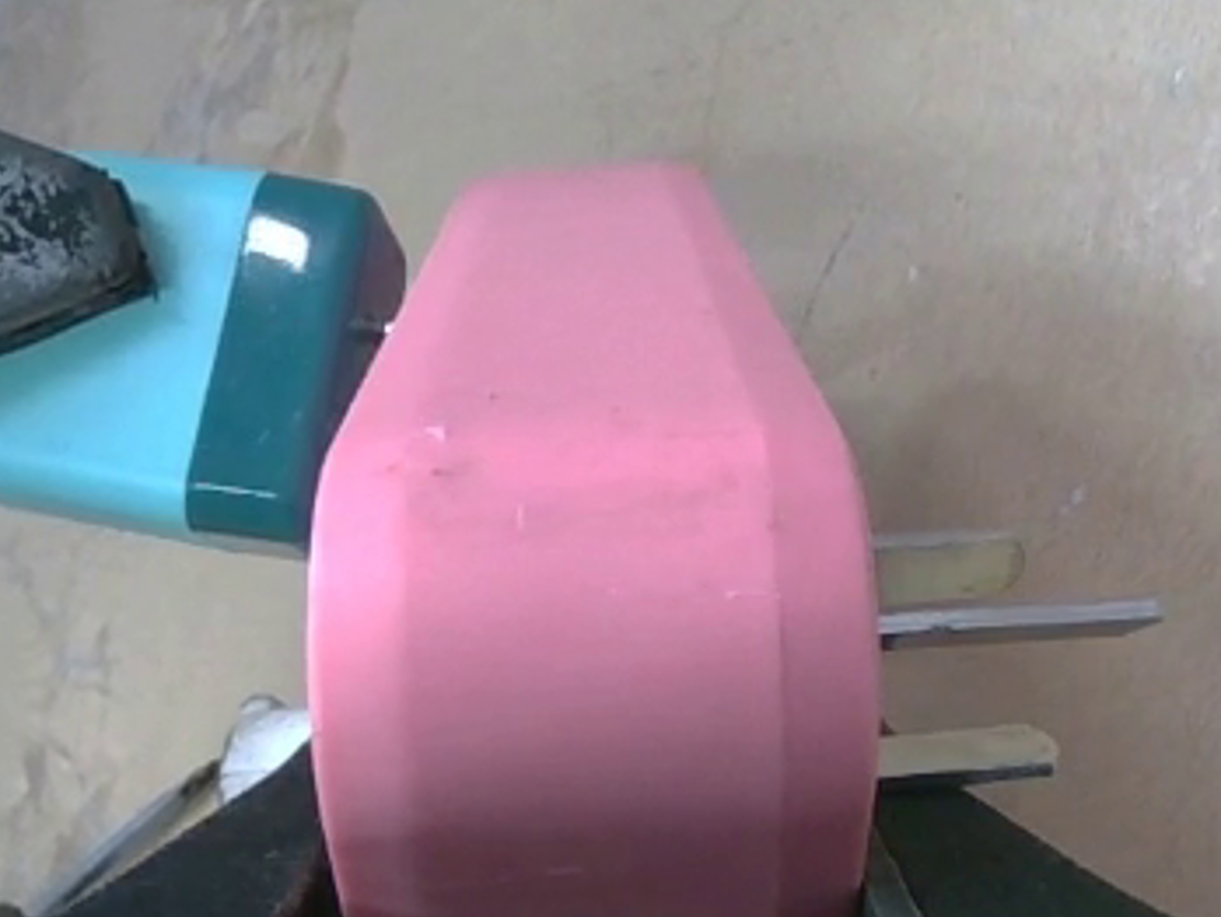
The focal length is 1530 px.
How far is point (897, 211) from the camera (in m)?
0.236
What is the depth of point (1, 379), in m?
0.166
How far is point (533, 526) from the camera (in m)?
0.082
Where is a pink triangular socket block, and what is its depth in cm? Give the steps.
Pixel: (596, 614)
Opposite edges: (316, 717), (876, 717)
Size in the image = 876 - 316 = 560 px
True size ≈ 3.0 cm
Distance from the camera = focal length × true size / size in the image = 1530 × 3.0 / 560 = 8.2 cm
